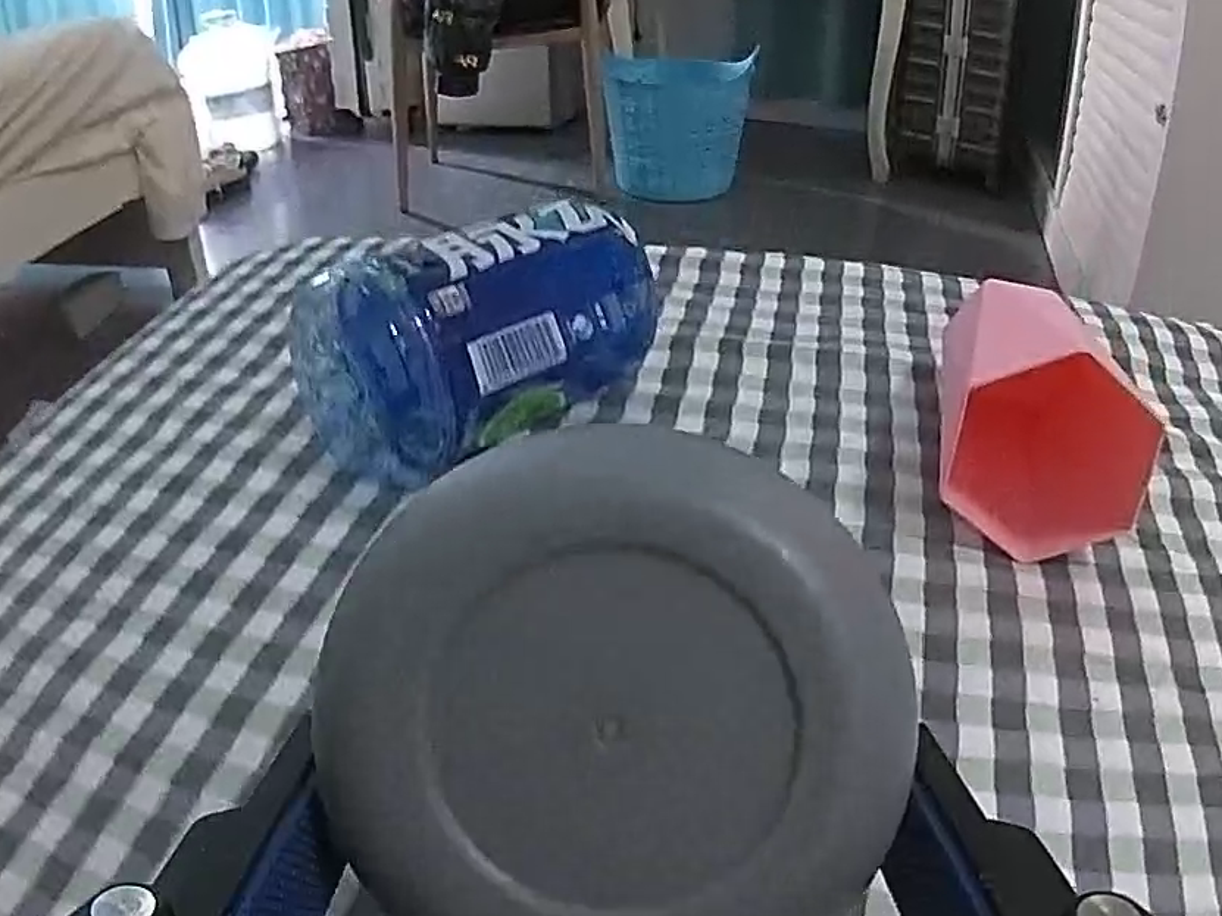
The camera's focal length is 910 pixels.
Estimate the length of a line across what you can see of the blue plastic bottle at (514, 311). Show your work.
Real span ≈ 12.1 cm
Edges: (307, 406), (642, 253)
Span in pixels = √((642 − 307)² + (406 − 253)²) = 368 px
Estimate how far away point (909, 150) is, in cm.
211.5
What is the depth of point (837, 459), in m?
0.29
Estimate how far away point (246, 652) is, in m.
0.23
